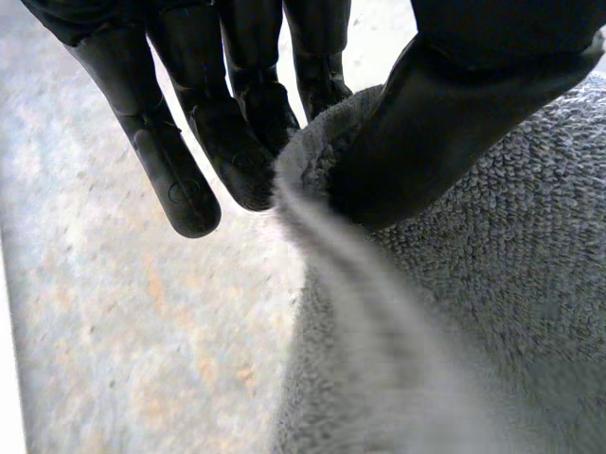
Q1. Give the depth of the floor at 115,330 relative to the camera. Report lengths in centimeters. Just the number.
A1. 59.3

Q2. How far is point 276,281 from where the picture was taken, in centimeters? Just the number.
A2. 63.7

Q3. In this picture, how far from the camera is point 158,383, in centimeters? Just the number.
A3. 57.0

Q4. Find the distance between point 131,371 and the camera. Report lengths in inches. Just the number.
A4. 22.6

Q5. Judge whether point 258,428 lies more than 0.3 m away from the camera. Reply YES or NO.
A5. YES.

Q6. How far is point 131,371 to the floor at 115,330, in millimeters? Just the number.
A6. 70

